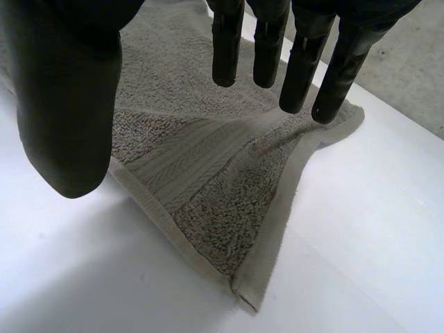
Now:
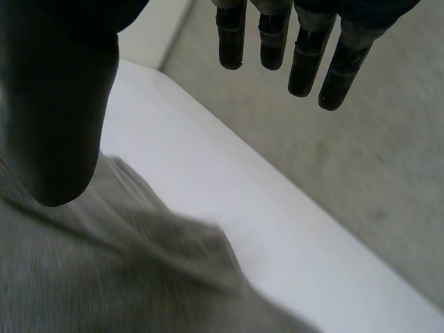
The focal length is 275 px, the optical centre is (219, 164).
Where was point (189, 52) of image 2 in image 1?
out of view
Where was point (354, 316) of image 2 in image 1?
[402, 182]
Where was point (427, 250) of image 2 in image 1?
out of view
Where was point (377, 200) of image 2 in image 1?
[422, 95]
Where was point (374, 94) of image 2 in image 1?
out of view
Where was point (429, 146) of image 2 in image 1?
out of view
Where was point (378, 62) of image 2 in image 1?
out of view
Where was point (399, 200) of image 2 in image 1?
out of view
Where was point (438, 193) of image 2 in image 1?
out of view
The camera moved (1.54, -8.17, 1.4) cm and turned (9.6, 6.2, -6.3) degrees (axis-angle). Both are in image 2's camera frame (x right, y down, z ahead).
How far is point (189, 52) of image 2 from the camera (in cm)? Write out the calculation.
Match in image 1: out of view, so can't triangulate
Depth by eye ≈ 79.5 cm
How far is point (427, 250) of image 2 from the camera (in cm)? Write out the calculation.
Match in image 1: out of view, so can't triangulate
Depth by eye ≈ 56.3 cm
